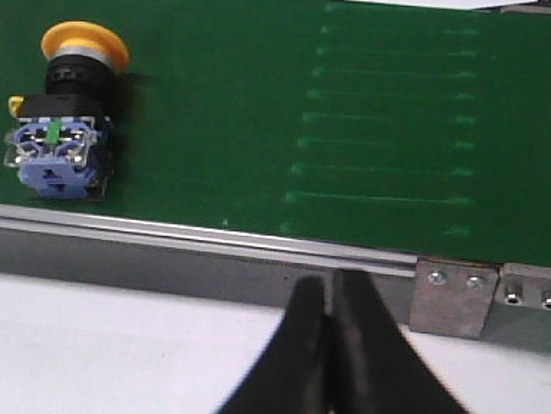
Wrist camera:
[request] Checking: how far is the spot at pixel (297, 216) from the spot at pixel (533, 278) (centimetres)? Answer in a sentence.
[reply] I'd say 9.8 centimeters.
[request] distance camera the spot at pixel (297, 216)
Measure in centimetres. Answer in a sentence.
[reply] I'd estimate 30.1 centimeters.
[request] Can you tell how far the spot at pixel (512, 249) is from the camera (centimetres)? Answer in a sentence.
[reply] It's about 28.3 centimeters away.
[request] Depth reading at the spot at pixel (252, 335) (centimetres)? Tell me briefly.
[reply] 34.8 centimeters or so.
[request] Looking at this photo, what's the depth of the spot at pixel (3, 2) (centimetres)? Answer in a sentence.
[reply] It's 38.2 centimeters away.
[request] Of the spot at pixel (357, 299) and the spot at pixel (533, 278), which lies nearer to the camera? Answer in a sentence.
[reply] The spot at pixel (357, 299) is in front.
